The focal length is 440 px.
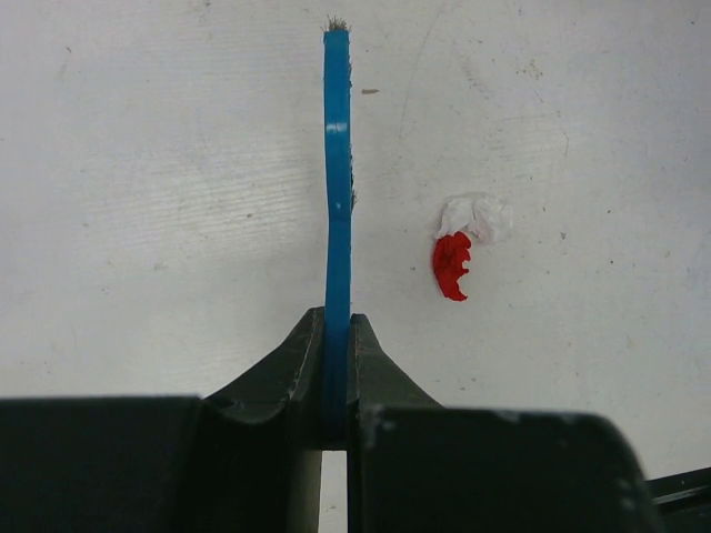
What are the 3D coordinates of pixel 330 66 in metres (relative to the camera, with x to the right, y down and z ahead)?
(-0.007, -0.065, 0.137)

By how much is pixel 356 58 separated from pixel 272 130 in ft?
0.257

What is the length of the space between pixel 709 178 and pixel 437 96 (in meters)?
0.237

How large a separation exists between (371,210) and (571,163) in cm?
16.1

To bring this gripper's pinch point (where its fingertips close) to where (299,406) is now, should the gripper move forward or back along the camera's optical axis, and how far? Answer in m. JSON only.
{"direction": "back", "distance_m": 0.072}

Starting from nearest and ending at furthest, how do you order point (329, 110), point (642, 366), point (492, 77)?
1. point (329, 110)
2. point (492, 77)
3. point (642, 366)

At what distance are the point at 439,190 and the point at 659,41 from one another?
210mm

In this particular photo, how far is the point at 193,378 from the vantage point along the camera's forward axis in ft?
1.036

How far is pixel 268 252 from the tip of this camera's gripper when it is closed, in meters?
0.176

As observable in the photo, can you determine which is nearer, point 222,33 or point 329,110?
point 329,110

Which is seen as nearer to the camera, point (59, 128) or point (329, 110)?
point (329, 110)

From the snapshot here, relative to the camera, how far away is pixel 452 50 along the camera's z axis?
316 mm

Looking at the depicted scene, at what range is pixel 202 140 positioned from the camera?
301 millimetres

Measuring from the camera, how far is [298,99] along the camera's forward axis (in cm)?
30.6

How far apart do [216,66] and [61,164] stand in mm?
123

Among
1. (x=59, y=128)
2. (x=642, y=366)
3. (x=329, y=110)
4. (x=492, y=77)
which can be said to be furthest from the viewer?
(x=642, y=366)

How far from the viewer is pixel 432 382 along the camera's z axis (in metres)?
0.339

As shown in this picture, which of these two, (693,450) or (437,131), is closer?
(437,131)

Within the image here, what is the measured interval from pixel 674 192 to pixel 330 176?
341 mm

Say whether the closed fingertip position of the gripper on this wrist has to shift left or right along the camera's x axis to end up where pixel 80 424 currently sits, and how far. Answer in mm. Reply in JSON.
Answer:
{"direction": "left", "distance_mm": 17}

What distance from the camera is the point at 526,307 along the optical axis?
342 mm

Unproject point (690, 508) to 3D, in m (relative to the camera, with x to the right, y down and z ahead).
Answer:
(0.296, 0.208, 0.380)

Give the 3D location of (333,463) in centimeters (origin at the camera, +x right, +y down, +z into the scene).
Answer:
(-0.2, 2.3, 5.2)

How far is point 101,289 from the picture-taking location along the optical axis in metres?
0.302

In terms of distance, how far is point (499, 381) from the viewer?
13.61 inches

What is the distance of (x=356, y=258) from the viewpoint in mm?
322

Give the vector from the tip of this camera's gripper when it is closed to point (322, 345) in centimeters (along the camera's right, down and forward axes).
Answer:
(-0.3, 0.2, -3.5)
